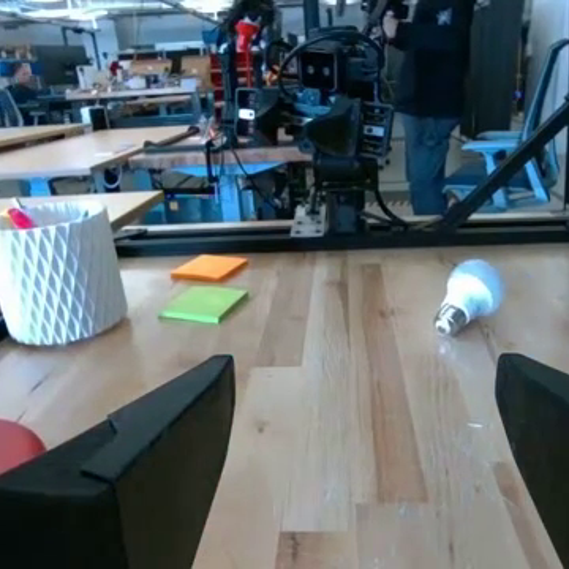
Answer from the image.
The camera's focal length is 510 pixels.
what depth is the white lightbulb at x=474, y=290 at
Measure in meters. Around 0.493m.
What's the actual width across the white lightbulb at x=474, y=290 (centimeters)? I'd say 4.9cm.
